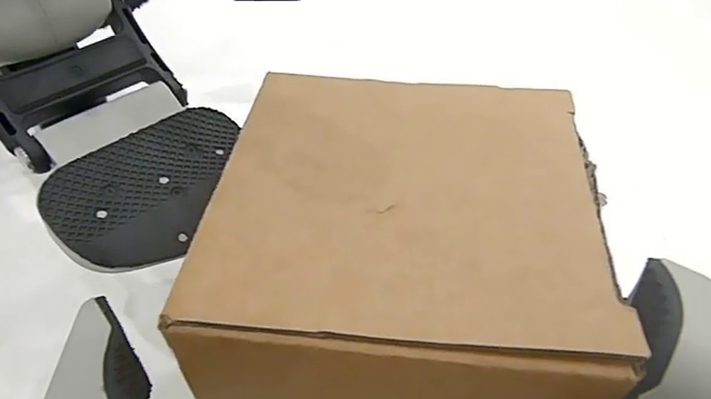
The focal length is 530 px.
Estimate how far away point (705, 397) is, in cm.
7.9
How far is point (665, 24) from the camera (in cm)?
38.4
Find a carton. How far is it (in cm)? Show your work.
Pixel: (400, 259)
Endpoints: (174, 284), (633, 313)
Size in pixels = sqrt((633 - 174)^2 + (313 - 284)^2) = 460 px
Actual size ≈ 8.0 cm
Distance from the camera = focal length * actual size / size in pixels = 530 * 8.0 / 460 = 9.2 cm
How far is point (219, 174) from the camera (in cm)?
14.9
